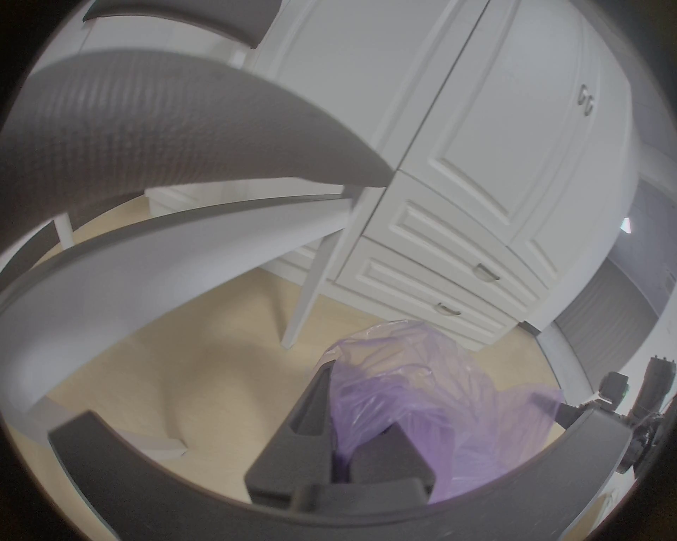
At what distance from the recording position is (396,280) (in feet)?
1.76

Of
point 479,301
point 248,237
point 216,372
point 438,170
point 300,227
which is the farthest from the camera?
point 479,301

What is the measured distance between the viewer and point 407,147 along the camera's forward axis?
333 millimetres

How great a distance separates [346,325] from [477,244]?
454 mm

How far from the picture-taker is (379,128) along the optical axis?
1.047 feet

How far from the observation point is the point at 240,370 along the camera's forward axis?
337 mm

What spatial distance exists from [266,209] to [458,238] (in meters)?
0.49

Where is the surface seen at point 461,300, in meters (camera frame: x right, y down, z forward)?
(0.418, 0.098, 0.543)

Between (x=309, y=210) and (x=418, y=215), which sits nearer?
(x=309, y=210)

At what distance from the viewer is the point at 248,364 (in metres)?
0.35

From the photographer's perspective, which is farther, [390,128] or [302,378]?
[302,378]

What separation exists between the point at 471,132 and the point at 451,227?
23.4cm

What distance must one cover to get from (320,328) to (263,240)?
44.6 cm

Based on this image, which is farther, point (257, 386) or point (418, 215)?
point (418, 215)

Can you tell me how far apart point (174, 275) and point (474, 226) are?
0.56 m

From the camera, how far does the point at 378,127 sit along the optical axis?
0.32m

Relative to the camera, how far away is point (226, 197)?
448mm

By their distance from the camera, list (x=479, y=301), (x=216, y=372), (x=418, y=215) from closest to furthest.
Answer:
(x=216, y=372) → (x=418, y=215) → (x=479, y=301)

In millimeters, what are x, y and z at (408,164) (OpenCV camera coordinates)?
(157, -237, 353)

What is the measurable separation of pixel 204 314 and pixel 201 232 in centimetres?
44.0

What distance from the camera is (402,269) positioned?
1.677ft

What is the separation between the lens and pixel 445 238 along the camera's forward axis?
434 mm

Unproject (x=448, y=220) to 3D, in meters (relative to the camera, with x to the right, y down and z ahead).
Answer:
(0.278, -0.128, 0.405)
